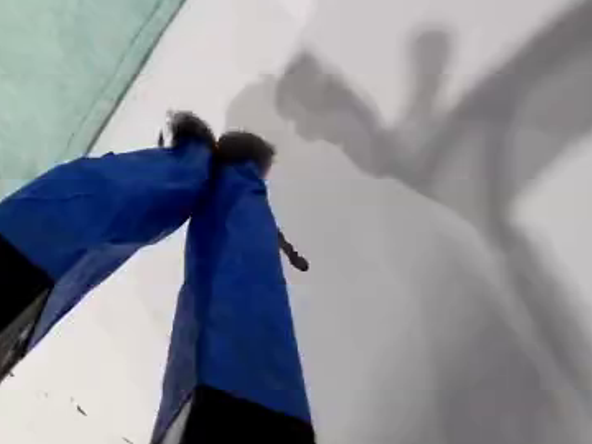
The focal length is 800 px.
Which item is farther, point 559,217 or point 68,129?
point 68,129

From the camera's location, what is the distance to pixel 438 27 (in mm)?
171

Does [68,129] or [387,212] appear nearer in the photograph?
[387,212]

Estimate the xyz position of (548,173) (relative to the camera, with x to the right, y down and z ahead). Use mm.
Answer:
(48, -9, 163)

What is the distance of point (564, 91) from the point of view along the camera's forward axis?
159 millimetres

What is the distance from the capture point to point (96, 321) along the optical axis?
0.246 m

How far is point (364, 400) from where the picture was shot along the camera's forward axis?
7.64 inches

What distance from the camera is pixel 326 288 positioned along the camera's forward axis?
195mm

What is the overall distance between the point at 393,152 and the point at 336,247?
2.7cm

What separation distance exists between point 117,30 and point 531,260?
12.3 centimetres

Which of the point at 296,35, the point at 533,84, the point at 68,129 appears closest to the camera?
the point at 533,84

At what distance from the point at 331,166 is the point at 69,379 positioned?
12.5 centimetres

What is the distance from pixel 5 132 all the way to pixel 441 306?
0.152 m

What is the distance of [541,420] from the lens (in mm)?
171

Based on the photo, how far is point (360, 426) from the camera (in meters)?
0.196

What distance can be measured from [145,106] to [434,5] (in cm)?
8.6

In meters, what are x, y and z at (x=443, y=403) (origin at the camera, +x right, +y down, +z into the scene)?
(0.032, 0.040, 0.183)

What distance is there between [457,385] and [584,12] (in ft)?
0.261

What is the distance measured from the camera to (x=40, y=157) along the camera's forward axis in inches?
9.64

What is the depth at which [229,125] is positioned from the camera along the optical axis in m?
0.204

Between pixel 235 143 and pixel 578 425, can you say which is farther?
pixel 235 143

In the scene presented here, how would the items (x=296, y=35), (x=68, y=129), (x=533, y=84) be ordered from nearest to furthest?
(x=533, y=84) → (x=296, y=35) → (x=68, y=129)

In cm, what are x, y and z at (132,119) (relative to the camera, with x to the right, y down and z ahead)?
(-4.6, -2.9, 22.3)
